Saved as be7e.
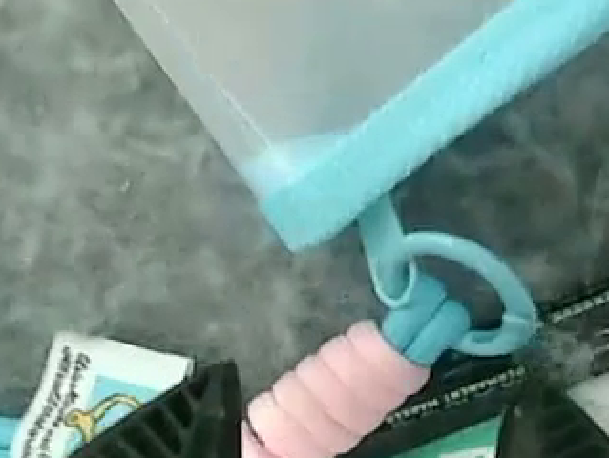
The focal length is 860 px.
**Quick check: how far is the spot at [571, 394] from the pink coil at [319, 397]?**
~4.2 cm

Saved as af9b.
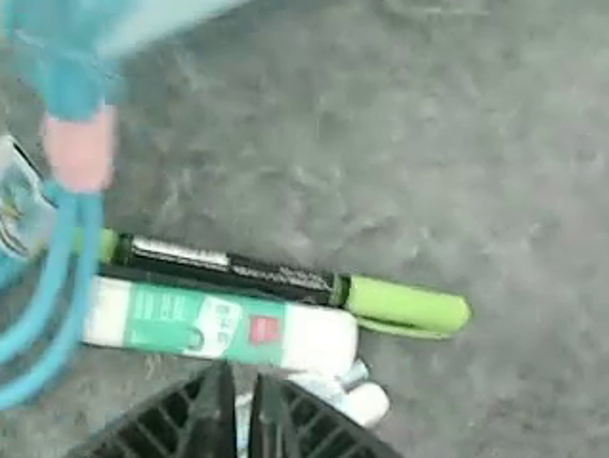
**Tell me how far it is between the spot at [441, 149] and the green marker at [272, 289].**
~7.9 cm

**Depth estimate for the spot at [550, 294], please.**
~30.1 cm

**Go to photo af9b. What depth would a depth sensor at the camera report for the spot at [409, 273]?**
~29.1 cm

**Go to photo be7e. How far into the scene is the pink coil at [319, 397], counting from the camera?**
~14.8 cm

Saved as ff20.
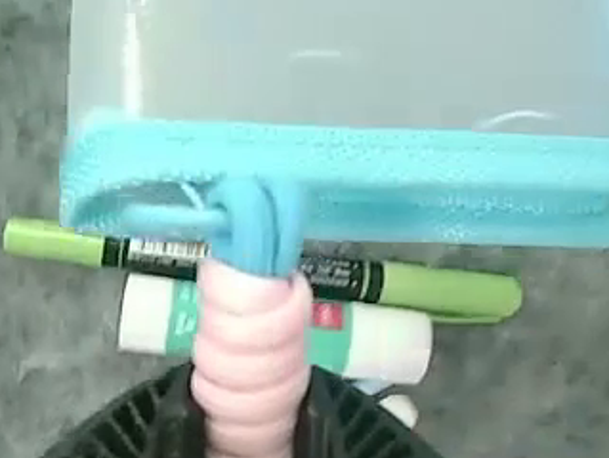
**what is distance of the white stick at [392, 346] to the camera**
~24.0 cm

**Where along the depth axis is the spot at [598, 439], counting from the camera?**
~26.4 cm

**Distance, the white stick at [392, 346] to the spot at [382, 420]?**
~12.2 cm

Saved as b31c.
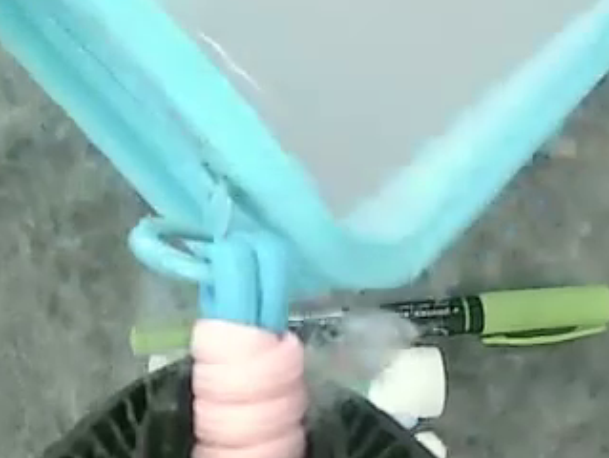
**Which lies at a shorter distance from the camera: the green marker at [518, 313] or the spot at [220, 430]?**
the spot at [220, 430]

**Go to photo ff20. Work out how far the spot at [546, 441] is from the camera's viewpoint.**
~26.1 cm

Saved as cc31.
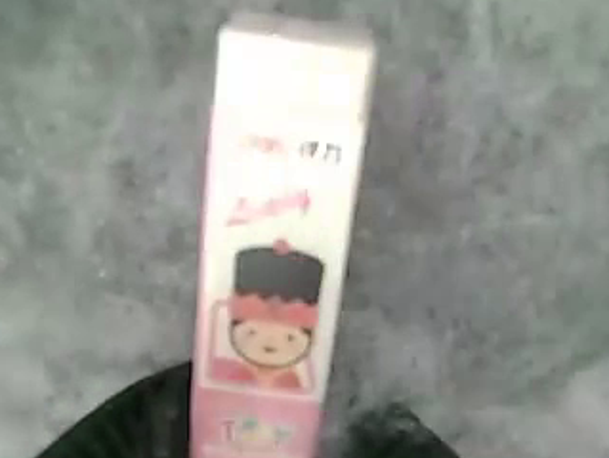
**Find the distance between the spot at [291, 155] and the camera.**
~10.2 cm

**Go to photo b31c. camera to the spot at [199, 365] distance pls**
~12.4 cm

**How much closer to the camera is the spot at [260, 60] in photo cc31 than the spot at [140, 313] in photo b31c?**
15.7 cm

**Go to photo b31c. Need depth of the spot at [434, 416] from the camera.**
~25.6 cm

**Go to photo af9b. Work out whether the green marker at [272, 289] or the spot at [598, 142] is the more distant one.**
the spot at [598, 142]

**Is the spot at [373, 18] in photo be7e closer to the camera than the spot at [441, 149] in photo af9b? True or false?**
true

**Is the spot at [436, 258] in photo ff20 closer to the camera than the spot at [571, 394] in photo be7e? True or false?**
false

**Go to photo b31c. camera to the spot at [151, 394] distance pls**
~12.4 cm

